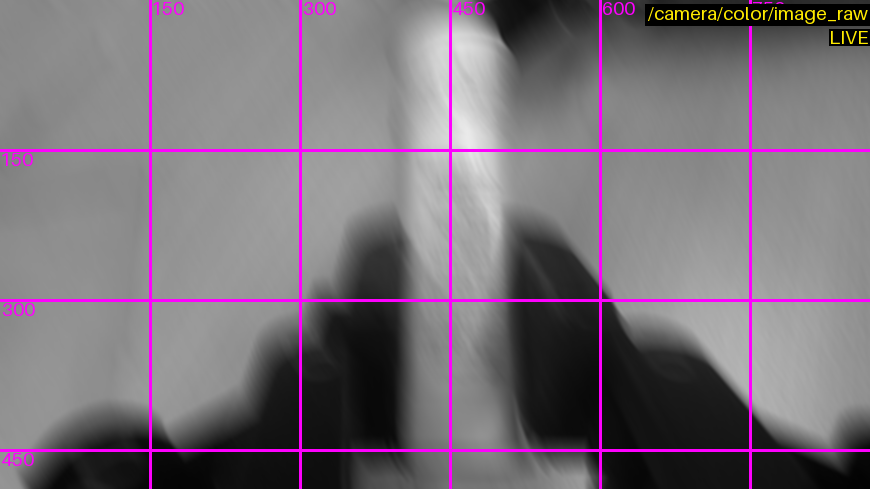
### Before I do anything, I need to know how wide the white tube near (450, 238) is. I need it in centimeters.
1.9 cm

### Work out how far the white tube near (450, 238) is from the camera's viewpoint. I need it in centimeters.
9.6 cm

